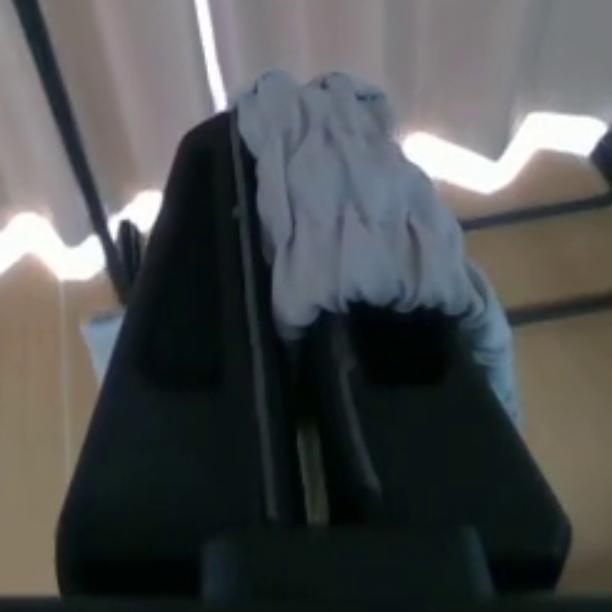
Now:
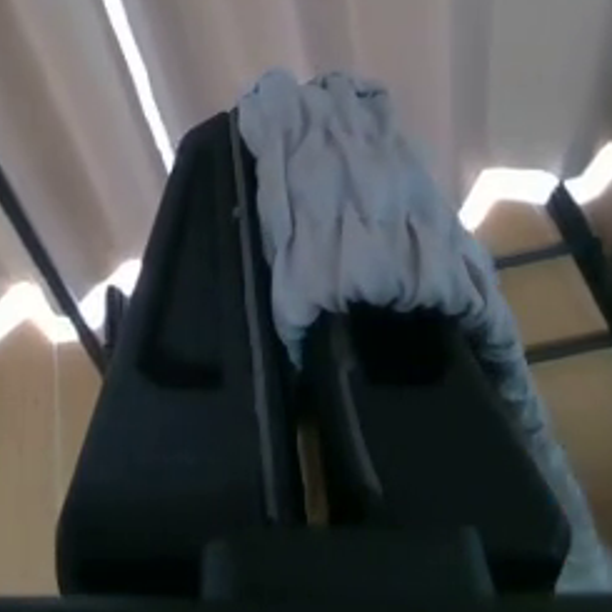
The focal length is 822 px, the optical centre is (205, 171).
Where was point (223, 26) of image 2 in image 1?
out of view
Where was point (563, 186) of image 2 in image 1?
out of view
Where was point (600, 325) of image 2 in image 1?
out of view
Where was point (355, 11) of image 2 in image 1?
out of view
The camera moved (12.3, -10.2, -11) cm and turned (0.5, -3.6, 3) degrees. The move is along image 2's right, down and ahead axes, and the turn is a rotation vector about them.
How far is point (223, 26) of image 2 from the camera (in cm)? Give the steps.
Same point in image 1: out of view, so can't triangulate
Estimated depth ≈ 106.2 cm
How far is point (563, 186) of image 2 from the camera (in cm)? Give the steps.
Same point in image 1: out of view, so can't triangulate
Estimated depth ≈ 133.9 cm
